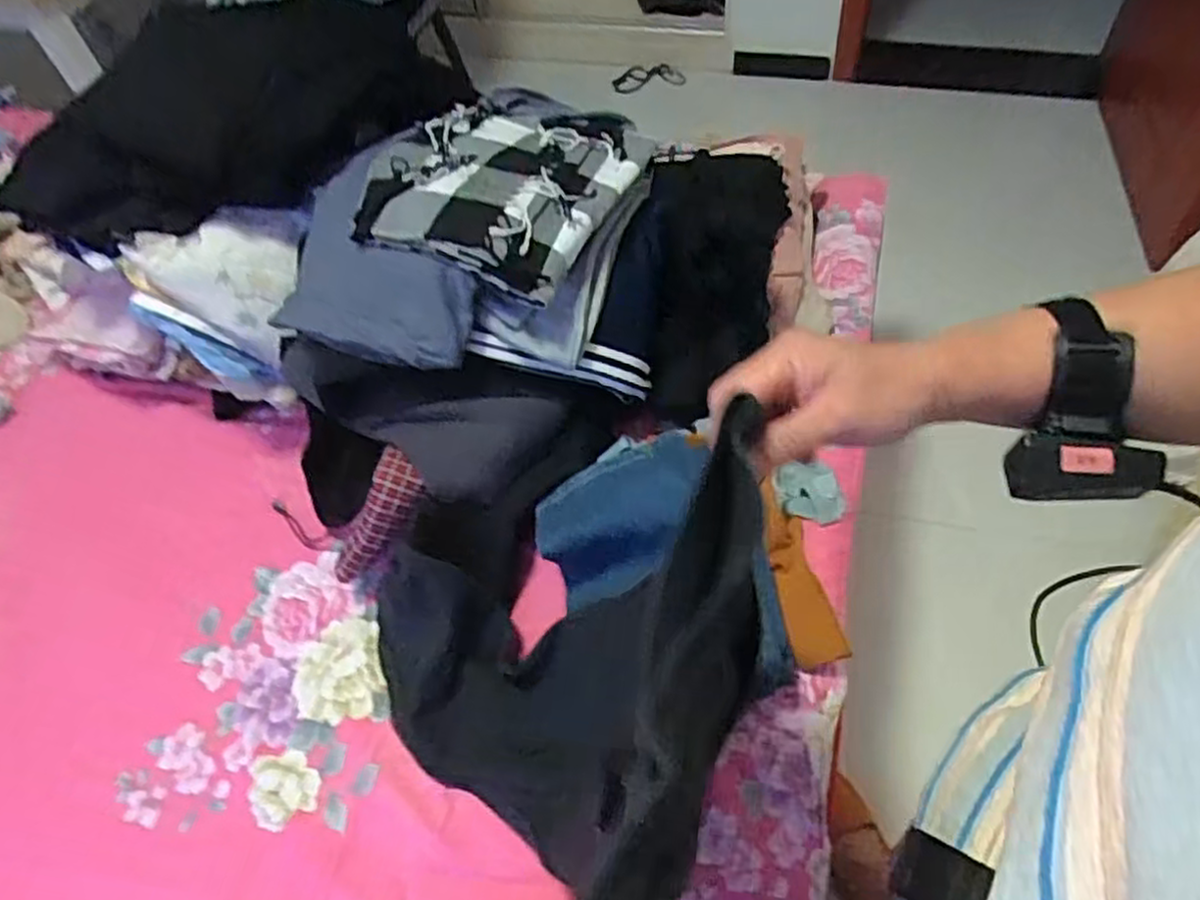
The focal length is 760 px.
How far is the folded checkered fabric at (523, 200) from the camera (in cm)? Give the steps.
Endpoints: (386, 149), (603, 225)
Real span ≈ 26.8 cm
Span in pixels = √((603 − 386)² + (225 − 149)²) = 230 px
Depth = focal length × real span / span in pixels = 760 × 26.8 / 230 = 88.6 cm
